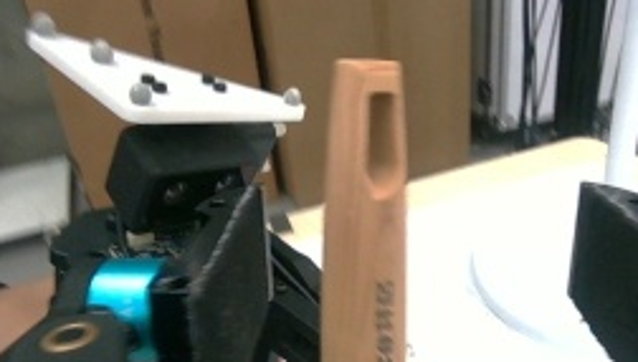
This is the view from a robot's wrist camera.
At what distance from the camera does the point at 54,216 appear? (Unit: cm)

200.5 cm.

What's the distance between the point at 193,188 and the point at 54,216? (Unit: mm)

2026 mm.

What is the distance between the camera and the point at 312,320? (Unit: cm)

18.2 cm.

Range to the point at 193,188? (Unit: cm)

18.5 cm.

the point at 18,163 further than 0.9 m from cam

Yes.

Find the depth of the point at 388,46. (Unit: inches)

71.3 in.

